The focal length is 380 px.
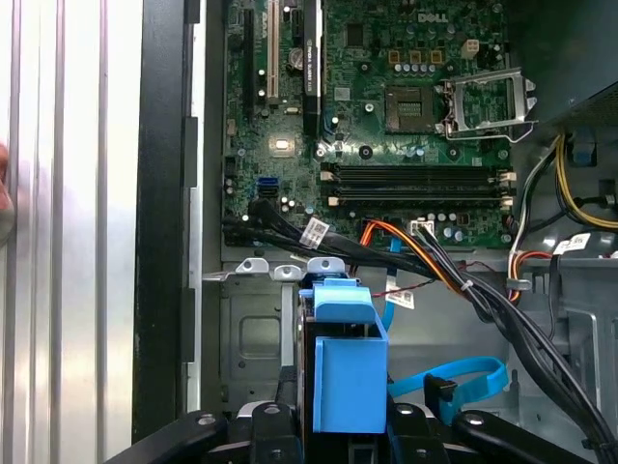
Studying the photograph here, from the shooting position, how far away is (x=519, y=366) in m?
0.273

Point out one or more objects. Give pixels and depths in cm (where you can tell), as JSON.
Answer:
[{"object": "motherboard", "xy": [386, 116], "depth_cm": 32.7}, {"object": "blue data cable", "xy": [454, 372]}]

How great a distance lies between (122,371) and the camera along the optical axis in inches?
12.97

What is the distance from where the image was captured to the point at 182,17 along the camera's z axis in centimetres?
16.8

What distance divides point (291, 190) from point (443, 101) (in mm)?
153

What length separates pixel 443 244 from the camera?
32.1 centimetres

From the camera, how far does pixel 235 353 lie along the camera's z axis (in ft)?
1.072

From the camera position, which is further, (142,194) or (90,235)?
(90,235)

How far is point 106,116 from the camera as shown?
1.131ft

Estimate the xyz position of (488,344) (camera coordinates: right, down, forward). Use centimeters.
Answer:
(15.9, 9.5, 33.4)

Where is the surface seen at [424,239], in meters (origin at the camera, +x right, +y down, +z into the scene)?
(0.088, 0.002, 0.286)

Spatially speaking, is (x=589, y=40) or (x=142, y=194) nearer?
(x=142, y=194)

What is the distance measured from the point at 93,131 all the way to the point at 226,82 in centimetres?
13.1

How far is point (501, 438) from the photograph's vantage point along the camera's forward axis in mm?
100

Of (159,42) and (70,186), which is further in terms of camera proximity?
(70,186)

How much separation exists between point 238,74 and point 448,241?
0.228 m

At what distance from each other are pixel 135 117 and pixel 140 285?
24.0 centimetres

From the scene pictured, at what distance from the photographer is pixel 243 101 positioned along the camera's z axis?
32.4 cm
